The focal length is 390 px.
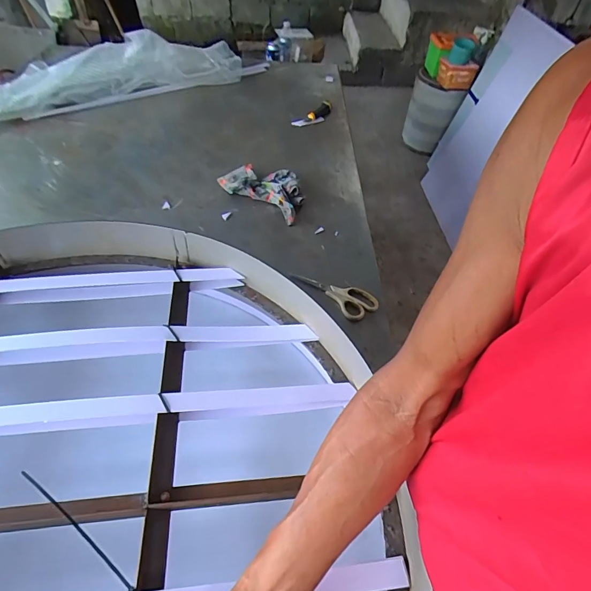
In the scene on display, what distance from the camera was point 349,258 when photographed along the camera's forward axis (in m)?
0.936

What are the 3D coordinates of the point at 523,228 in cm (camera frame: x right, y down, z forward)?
(14.3, -4.2, 24.5)

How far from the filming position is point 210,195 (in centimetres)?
100.0

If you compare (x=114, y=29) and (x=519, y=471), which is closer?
(x=519, y=471)

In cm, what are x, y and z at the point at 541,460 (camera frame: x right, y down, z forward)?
(14.6, 9.8, 23.3)

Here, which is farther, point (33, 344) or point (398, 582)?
point (33, 344)

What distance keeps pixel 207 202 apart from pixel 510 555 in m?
0.908

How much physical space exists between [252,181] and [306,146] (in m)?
0.299

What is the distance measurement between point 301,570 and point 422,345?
9.14 inches

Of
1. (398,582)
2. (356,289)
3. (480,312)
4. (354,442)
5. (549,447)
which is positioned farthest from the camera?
(356,289)

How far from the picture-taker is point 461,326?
291mm

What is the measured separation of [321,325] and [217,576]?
1.171ft

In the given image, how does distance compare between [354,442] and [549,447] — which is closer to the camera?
[549,447]

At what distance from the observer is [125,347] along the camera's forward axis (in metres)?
0.584

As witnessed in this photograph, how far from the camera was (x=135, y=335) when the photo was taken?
585 mm

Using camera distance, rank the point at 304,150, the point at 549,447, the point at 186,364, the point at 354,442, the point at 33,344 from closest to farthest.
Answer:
the point at 549,447
the point at 354,442
the point at 33,344
the point at 186,364
the point at 304,150

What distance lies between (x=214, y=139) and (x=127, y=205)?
0.391 metres

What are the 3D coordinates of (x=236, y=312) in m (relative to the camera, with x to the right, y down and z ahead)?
(-0.118, 0.034, 0.780)

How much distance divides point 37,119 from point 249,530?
127.9 cm

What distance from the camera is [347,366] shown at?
57.8 centimetres

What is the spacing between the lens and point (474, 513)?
29.5cm

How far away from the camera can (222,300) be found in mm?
774

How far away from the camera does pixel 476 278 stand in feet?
0.916
